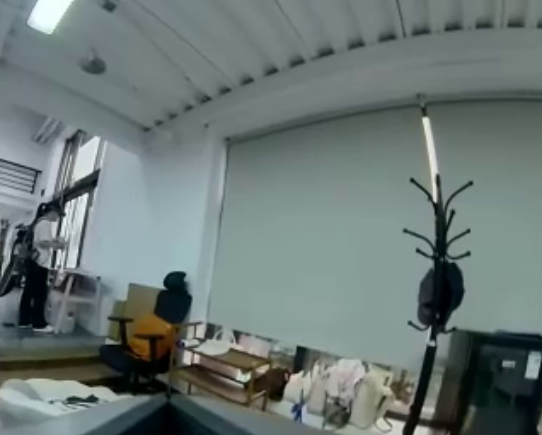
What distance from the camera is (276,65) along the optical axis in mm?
2292

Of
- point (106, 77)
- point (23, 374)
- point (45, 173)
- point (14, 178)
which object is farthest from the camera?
point (45, 173)

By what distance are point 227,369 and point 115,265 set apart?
2.109m

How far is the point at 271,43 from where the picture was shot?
2047 mm

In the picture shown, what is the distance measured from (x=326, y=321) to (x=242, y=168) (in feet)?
5.317

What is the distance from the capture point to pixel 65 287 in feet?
7.304

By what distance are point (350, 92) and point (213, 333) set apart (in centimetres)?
247.8

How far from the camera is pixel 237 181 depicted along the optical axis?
2.623 meters

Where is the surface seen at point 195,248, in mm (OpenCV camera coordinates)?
(-696, 279, 2342)

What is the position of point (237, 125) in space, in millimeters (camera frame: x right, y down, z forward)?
(-303, -950, 2675)

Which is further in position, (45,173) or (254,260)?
(45,173)

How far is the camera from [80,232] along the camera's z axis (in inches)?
170.38

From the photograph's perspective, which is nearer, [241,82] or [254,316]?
[254,316]

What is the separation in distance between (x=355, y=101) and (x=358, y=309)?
163.1cm

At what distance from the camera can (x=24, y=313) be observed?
1.983 m

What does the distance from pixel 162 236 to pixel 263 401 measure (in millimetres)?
1905

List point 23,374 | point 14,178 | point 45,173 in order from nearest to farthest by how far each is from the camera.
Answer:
point 23,374
point 14,178
point 45,173

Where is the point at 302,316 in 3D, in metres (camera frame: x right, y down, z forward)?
(0.269, 0.741, 1.961)

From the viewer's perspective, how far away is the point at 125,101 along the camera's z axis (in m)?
2.571

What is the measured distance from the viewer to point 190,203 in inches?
100.23

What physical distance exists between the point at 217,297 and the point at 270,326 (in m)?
0.596

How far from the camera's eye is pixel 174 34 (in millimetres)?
1861

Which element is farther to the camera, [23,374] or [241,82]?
[241,82]
